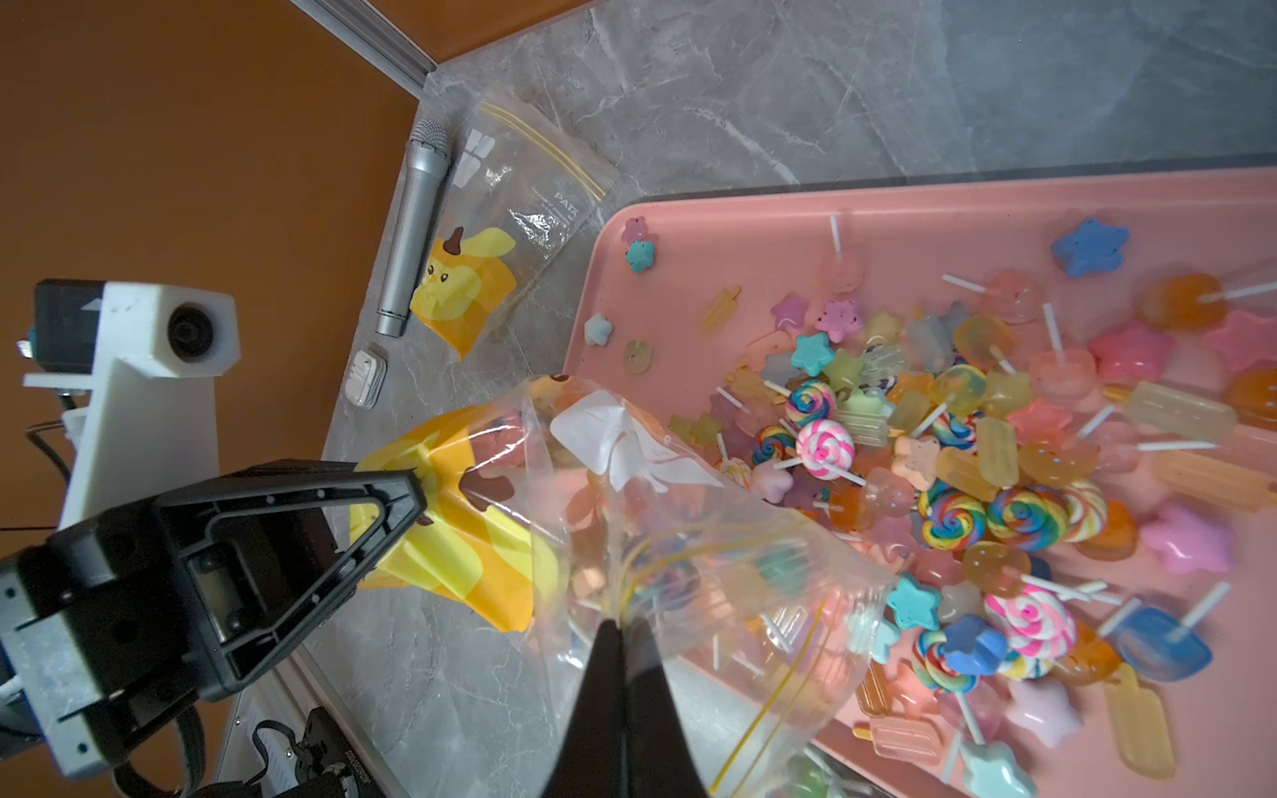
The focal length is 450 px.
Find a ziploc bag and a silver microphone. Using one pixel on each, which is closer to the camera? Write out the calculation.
Ziploc bag: pixel (529, 178), depth ≈ 38.8 cm
Silver microphone: pixel (427, 142), depth ≈ 50.3 cm
Comparison: 38.8 < 50.3
Closer to the camera: ziploc bag
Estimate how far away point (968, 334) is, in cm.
21.6
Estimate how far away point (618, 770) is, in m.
0.062
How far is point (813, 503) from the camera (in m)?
0.240
